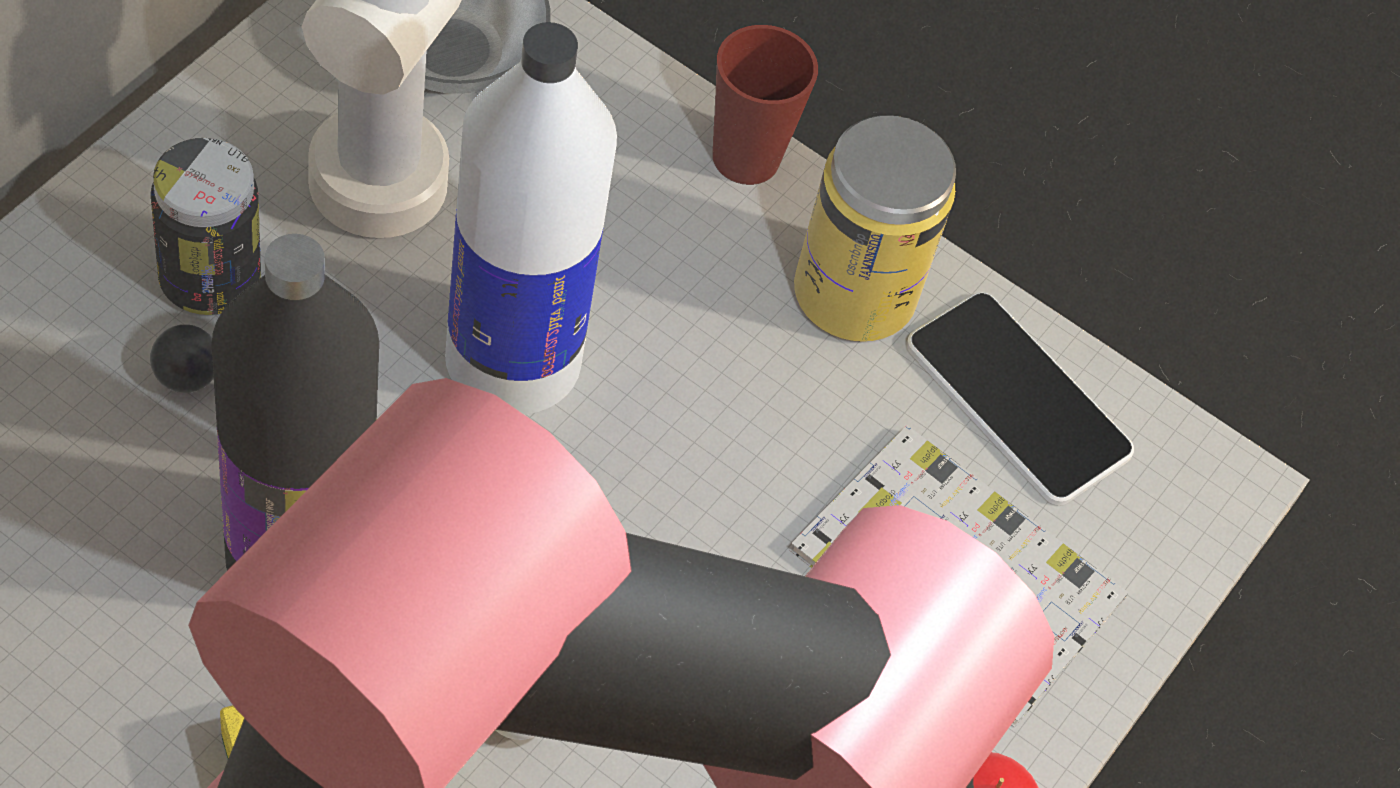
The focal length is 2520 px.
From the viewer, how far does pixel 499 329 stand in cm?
152.6

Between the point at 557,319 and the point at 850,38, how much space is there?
1316mm

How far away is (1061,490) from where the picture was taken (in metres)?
1.62

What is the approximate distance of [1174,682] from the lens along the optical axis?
2386 millimetres

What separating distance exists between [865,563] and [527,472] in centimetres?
21.6

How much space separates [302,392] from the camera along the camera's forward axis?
1.31m

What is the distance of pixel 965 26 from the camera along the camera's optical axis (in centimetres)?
280.0

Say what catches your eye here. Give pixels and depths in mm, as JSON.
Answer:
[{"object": "phone", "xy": [1020, 398], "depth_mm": 1651}, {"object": "bottle", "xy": [287, 387], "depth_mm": 1306}]

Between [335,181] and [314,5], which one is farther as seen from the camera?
[335,181]

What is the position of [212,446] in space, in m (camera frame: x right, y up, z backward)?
(-0.302, -0.033, -1.564)

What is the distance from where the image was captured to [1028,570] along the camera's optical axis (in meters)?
1.58

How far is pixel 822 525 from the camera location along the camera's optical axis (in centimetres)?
157.8

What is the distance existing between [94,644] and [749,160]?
0.54 metres

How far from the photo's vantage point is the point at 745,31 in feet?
5.48

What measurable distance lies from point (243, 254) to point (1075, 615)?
22.23 inches

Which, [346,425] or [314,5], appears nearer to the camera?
[346,425]

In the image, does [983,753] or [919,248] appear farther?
[919,248]

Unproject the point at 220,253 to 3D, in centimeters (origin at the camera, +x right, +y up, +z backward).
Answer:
(-29.6, 8.7, -155.6)
